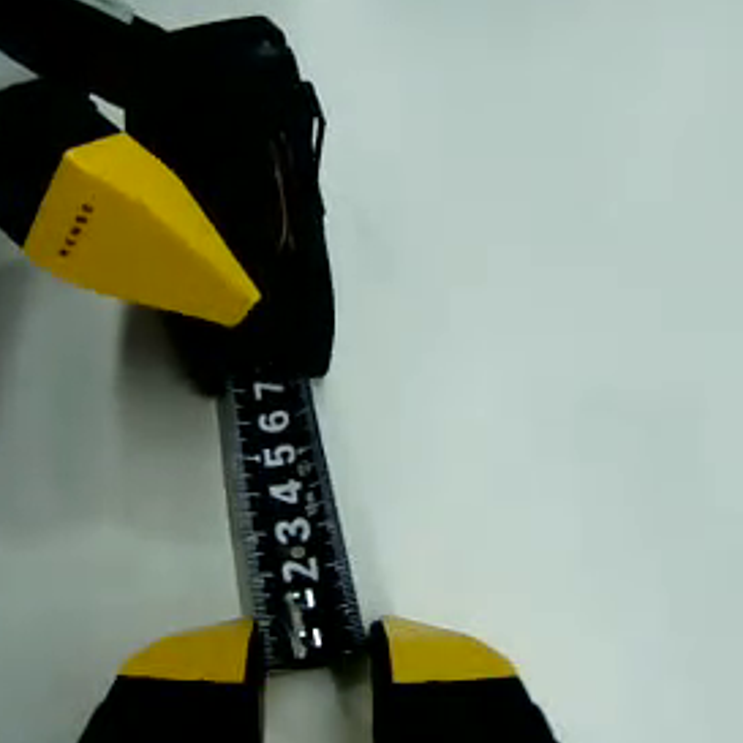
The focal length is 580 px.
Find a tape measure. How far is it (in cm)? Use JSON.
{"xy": [298, 578], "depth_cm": 12.1}
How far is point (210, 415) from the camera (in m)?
0.163
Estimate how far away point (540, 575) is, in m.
0.129
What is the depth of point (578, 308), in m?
0.176
